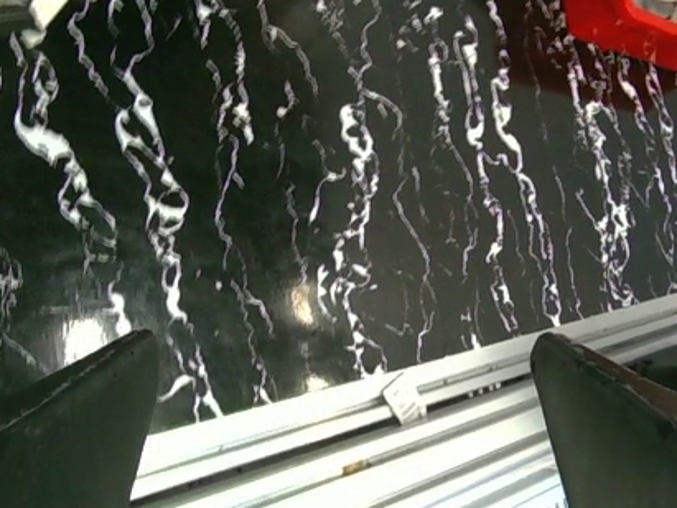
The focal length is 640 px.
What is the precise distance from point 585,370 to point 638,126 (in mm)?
674

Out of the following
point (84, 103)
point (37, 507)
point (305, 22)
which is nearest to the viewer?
point (37, 507)

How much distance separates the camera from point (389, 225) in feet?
1.618

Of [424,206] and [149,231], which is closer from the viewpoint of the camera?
[149,231]

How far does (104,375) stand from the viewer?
0.117 meters

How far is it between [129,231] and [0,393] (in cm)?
11.2

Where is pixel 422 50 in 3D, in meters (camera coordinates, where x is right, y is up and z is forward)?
(0.071, 0.171, 0.541)

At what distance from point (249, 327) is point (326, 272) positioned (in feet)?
0.233

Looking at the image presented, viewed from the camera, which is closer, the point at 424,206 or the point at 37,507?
the point at 37,507

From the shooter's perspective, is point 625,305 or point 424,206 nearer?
point 424,206

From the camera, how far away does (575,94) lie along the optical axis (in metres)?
0.651

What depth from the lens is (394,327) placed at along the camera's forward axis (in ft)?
1.578

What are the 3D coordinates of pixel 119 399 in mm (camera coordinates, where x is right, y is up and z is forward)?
(-42, -28, 125)

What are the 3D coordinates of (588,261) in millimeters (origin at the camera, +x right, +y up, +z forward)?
(246, -7, 621)

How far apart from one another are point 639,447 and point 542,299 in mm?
499

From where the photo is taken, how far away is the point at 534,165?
0.598 metres

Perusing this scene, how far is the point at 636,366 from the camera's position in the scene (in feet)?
2.061

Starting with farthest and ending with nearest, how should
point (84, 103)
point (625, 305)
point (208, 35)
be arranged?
point (625, 305), point (208, 35), point (84, 103)

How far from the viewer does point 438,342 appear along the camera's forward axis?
19.76 inches

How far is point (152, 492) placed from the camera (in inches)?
14.63

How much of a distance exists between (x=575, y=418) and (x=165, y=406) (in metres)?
0.303

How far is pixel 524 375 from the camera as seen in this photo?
1.832ft

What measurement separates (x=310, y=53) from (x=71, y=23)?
0.166 meters
